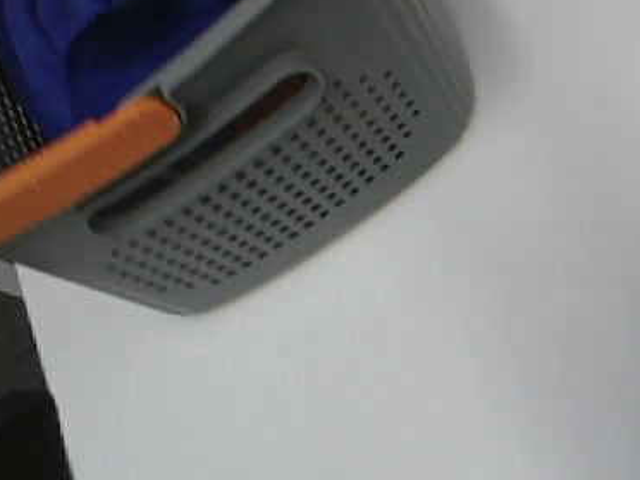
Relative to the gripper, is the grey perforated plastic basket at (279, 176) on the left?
yep
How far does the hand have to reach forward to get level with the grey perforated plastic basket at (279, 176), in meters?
0.287
